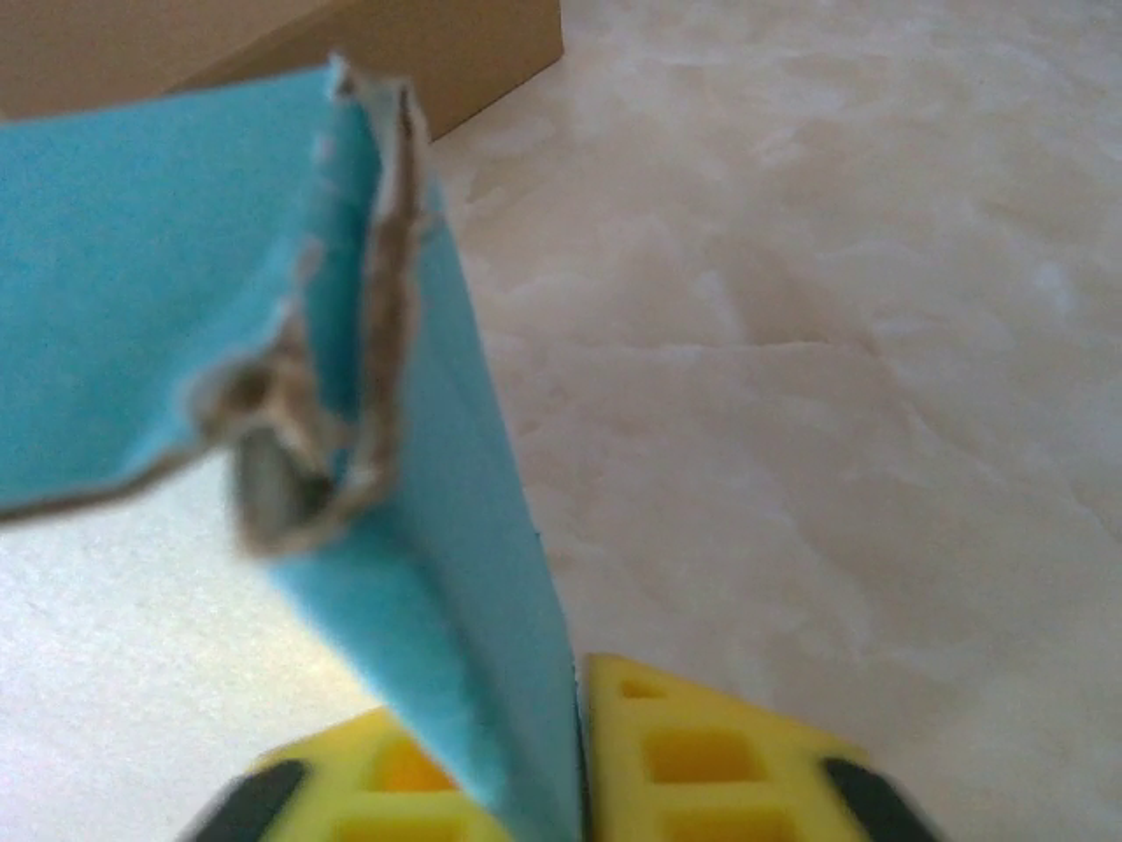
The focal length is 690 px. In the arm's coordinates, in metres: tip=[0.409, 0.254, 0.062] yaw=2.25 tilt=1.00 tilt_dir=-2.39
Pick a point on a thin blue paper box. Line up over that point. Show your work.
Thin blue paper box: pixel (158, 220)
Spot straight below the gripper: (565, 689)
Gap right in the picture: about -0.026 m
Gap up in the picture: about 0.025 m
Picture right, in the arm's axes = (cos(yaw), sin(yaw)) = (cos(2.25), sin(2.25)) = (-0.628, 0.778)
Picture up, in the arm's axes = (-sin(yaw), cos(yaw)) = (-0.778, -0.628)
Move = gap right * picture right + gap up * picture up = -0.026 * (-0.628, 0.778) + 0.025 * (-0.778, -0.628) = (-0.003, -0.036) m
Goal = tip + move = (0.409, 0.254) + (-0.003, -0.036) = (0.406, 0.218) m
Distance to move = sqrt((-0.003)^2 + (-0.036)^2) = 0.036 m
Lined up before moving (within 0.02 m)? 0.036 >= 0.02, so no
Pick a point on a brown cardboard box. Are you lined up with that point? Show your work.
Brown cardboard box: pixel (72, 53)
Spot straight below the gripper: (565, 689)
Gap right in the picture: about -0.124 m
Gap up in the picture: about 0.154 m
Picture right, in the arm's axes = (cos(yaw), sin(yaw)) = (cos(2.25), sin(2.25)) = (-0.628, 0.778)
Picture up, in the arm's axes = (-sin(yaw), cos(yaw)) = (-0.778, -0.628)
Move = gap right * picture right + gap up * picture up = -0.124 * (-0.628, 0.778) + 0.154 * (-0.778, -0.628) = (-0.042, -0.193) m
Goal = tip + move = (0.409, 0.254) + (-0.042, -0.193) = (0.367, 0.061) m
Distance to move = sqrt((-0.042)^2 + (-0.193)^2) = 0.198 m
Lined up (within 0.02 m)? 0.198 >= 0.02, so no
